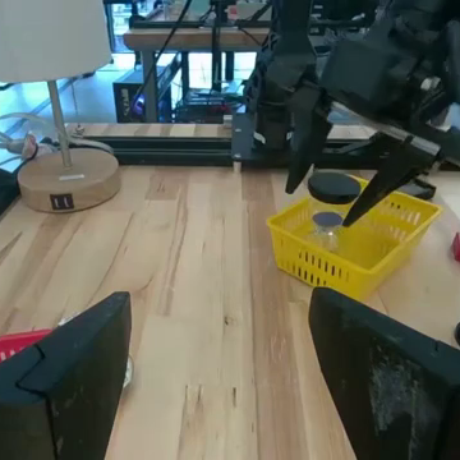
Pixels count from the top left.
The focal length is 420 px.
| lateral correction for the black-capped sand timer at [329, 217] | right |
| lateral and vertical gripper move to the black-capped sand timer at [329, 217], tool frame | right by 120 mm / down by 61 mm |
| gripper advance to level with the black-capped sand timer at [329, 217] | 270 mm |
